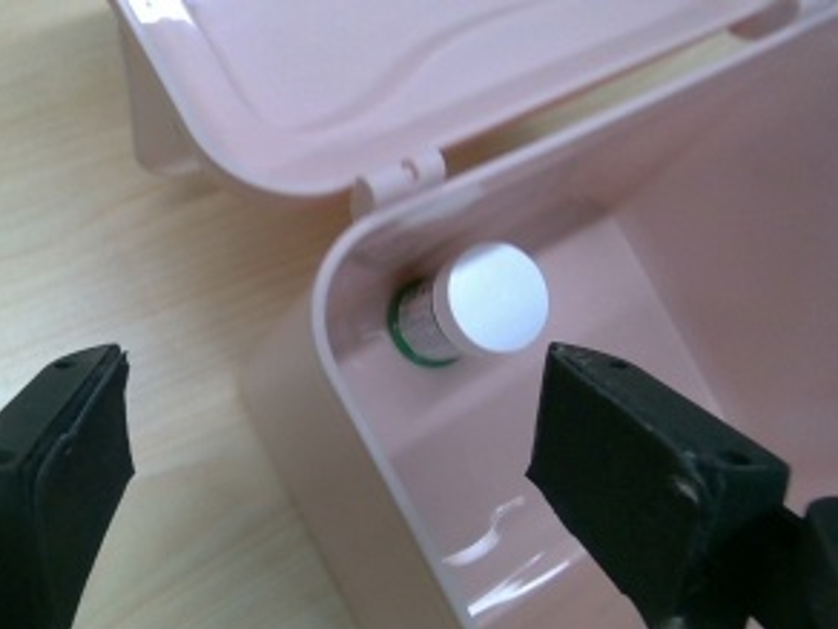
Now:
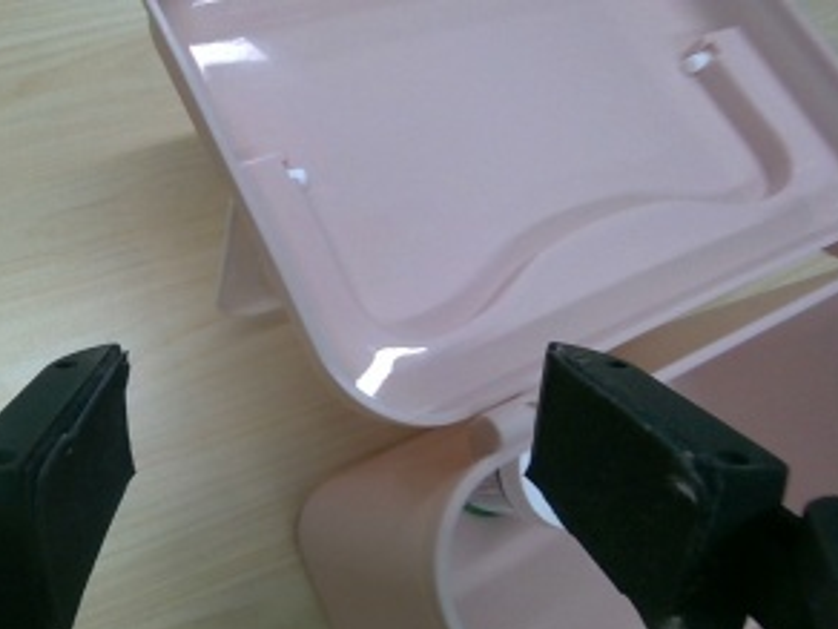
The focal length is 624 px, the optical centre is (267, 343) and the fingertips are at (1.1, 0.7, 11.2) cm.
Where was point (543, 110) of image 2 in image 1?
out of view
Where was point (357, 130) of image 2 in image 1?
out of view
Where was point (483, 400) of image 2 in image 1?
[367, 168]
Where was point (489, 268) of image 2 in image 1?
[385, 75]
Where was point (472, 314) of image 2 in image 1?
[363, 110]
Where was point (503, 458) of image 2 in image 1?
[381, 217]
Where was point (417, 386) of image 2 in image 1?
[306, 172]
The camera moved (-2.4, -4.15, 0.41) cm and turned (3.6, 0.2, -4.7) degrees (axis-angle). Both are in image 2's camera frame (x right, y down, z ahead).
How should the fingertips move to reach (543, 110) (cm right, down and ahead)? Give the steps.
Match in image 1: out of view, so can't triangulate
Depth by eye ≈ 20.3 cm
Right of the camera ≈ 9.1 cm
Down from the camera ≈ -7.7 cm
Offset = (right, down, depth) - fingertips = (9.1, -7.7, 20.3) - (1.1, 0.7, 11.2) = (8.0, -8.4, 9.1) cm
Between the fingers? no
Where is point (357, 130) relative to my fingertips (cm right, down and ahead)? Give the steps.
Match in image 1: out of view, so can't triangulate
Depth by eye ≈ 18.9 cm
Right of the camera = (x - centre x) * depth / focal length = (357 - 267) * 18.9 / 624 = 2.7 cm
Down from the camera = (y - centre y) * depth / focal length = (130 - 343) * 18.9 / 624 = -6.5 cm
Offset = (right, down, depth) - fingertips = (2.7, -6.5, 18.9) - (1.1, 0.7, 11.2) = (1.6, -7.2, 7.7) cm
Between the fingers? no
